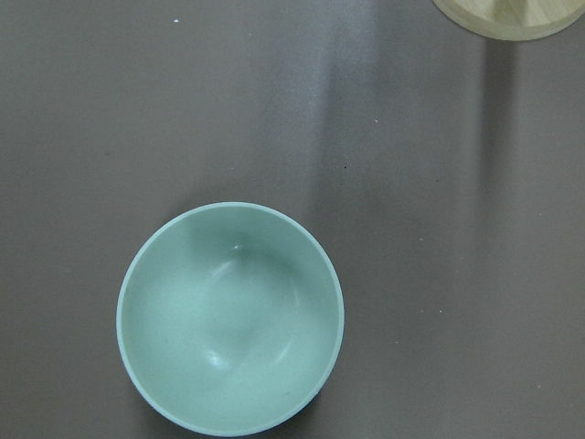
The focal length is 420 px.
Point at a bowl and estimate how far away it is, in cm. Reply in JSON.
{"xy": [230, 315], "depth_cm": 30.0}
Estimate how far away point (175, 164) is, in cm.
32.5
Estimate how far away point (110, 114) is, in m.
0.333
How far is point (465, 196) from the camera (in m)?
0.316
